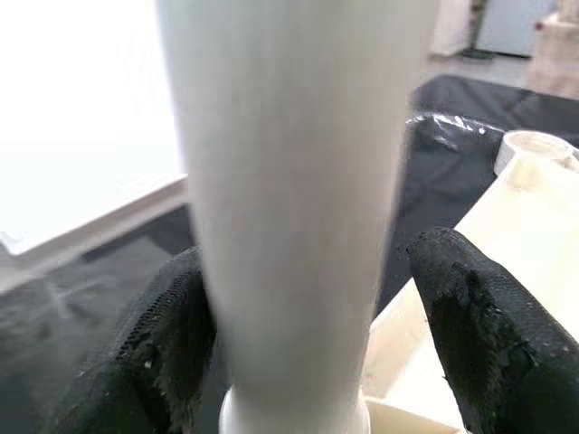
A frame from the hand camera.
The distance from the surface at x=267, y=370 to the surface at x=181, y=327 is 0.020 metres.
The distance from the surface at x=337, y=417 to the surface at x=299, y=368 is 0.023 metres.
The distance from the surface at x=445, y=249 to the surface at x=209, y=279 is 0.053 metres.
In camera coordinates, the surface at x=445, y=249 has a depth of 0.083 metres.
Relative to the camera, the surface at x=299, y=368 sits at a depth of 0.072 metres.
The camera's distance to the surface at x=337, y=417 comes out to 0.085 metres.
The distance from the camera to the surface at x=209, y=279 is 0.067 metres.
In camera coordinates, the surface at x=267, y=370 has a depth of 0.074 metres.
